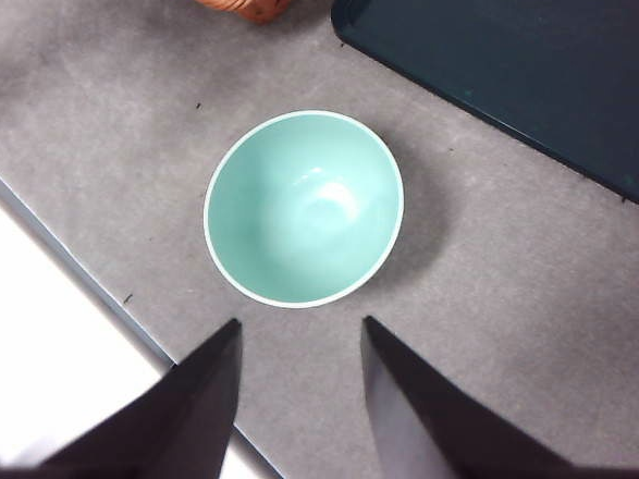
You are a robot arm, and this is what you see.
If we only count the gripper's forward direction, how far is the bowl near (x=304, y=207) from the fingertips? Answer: 21.6 centimetres.
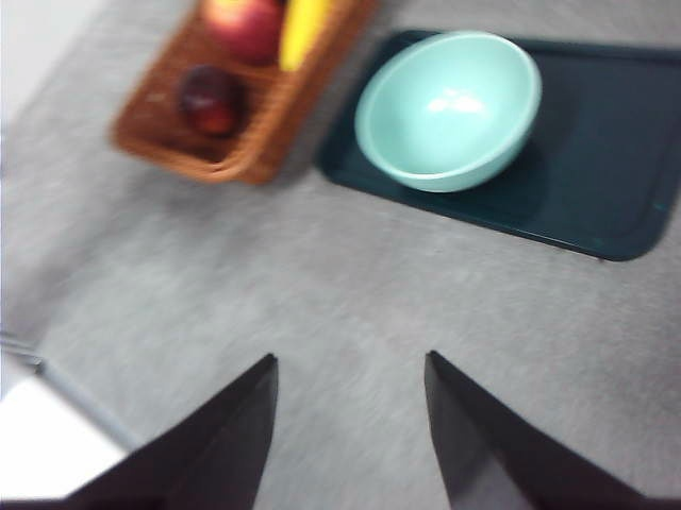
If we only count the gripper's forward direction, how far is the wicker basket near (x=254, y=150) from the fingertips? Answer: 28.3 centimetres.
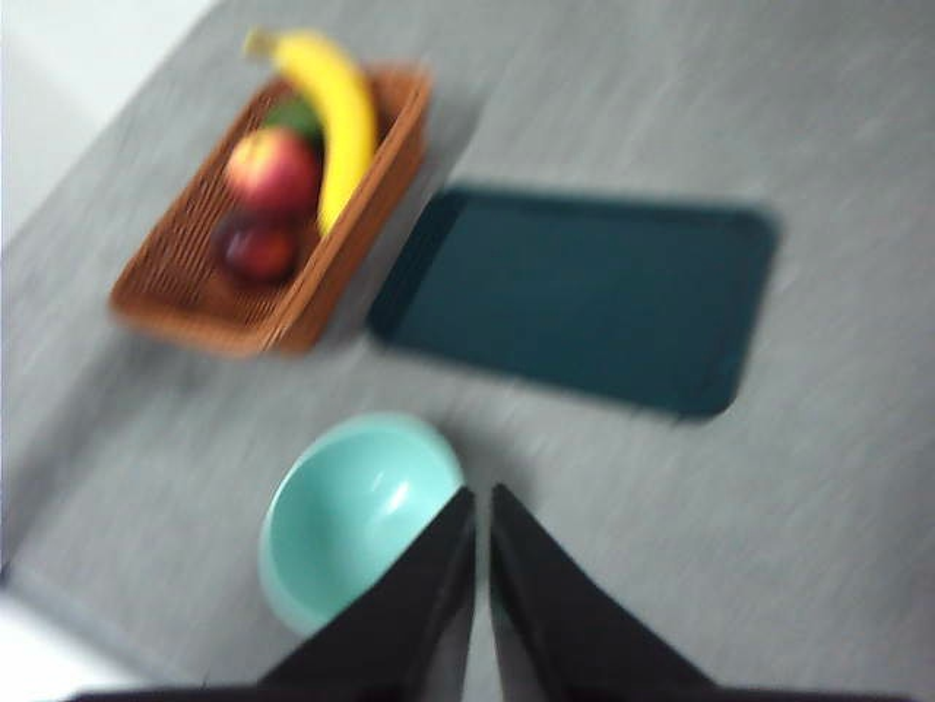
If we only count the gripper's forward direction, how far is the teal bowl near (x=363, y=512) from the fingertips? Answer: 24.7 centimetres.
